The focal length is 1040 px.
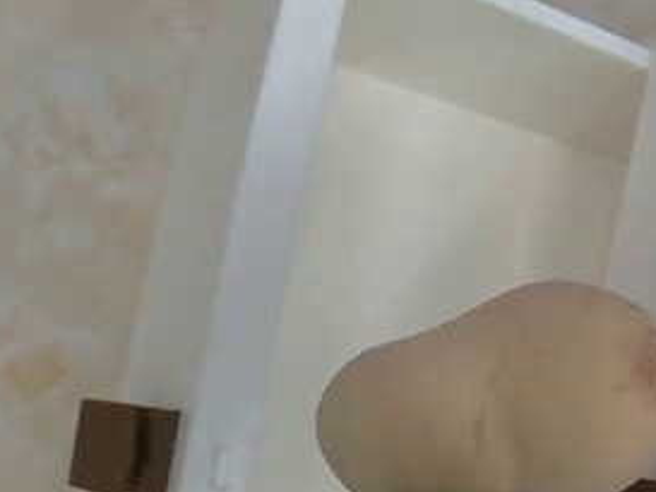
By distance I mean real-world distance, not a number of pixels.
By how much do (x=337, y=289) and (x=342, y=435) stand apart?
0.177 metres

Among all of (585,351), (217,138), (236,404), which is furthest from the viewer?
(217,138)

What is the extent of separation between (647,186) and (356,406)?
14.7 centimetres

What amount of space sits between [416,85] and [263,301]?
0.114 meters

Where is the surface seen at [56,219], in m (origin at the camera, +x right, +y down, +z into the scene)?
(-0.085, -0.007, 0.354)

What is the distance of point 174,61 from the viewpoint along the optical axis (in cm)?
37.5

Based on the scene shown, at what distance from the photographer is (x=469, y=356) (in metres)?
0.130

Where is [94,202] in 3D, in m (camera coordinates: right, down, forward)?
(-0.074, -0.013, 0.359)

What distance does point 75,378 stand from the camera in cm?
35.1

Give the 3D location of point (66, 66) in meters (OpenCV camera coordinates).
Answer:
(-0.082, -0.057, 0.361)

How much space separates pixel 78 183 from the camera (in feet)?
1.176

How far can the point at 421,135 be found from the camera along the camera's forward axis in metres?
0.315

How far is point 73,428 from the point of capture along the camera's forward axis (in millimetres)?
349

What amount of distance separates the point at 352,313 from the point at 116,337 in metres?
0.090

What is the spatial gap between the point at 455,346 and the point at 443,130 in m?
0.192

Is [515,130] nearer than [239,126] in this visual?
No

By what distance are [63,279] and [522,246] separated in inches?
5.84

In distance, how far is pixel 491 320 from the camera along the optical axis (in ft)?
0.439

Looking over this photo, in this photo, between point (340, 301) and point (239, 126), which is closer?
point (239, 126)

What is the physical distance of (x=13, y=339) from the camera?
34.5 centimetres

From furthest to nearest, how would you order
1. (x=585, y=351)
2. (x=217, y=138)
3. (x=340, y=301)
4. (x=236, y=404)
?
(x=340, y=301)
(x=217, y=138)
(x=236, y=404)
(x=585, y=351)

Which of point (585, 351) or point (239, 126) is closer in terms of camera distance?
point (585, 351)

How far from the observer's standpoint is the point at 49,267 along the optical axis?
13.86 inches
